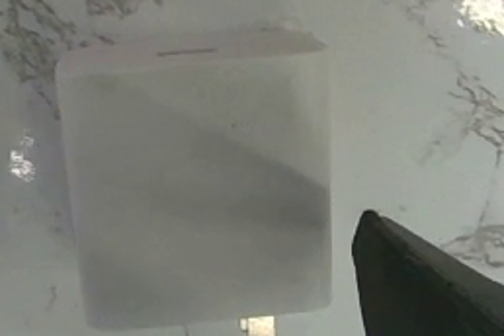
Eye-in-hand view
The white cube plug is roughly 52 millimetres across.
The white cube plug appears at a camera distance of 151 millimetres.
